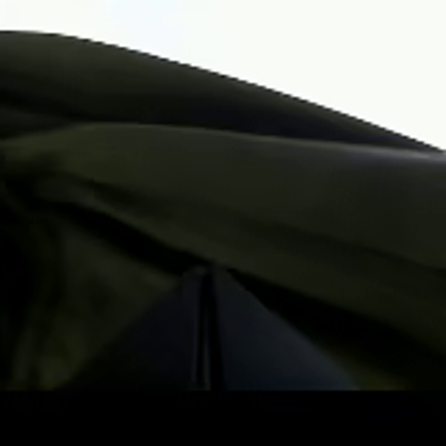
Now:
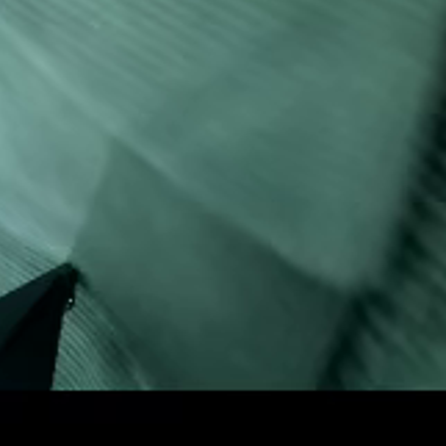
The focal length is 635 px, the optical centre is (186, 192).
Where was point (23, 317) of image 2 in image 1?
on the gripper
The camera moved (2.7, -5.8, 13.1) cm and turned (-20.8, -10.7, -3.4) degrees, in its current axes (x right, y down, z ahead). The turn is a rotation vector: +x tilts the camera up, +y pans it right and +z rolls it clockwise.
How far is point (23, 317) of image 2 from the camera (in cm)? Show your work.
Match in image 1: it moves with the camera, so can't triangulate
Depth by eye ≈ 13.4 cm
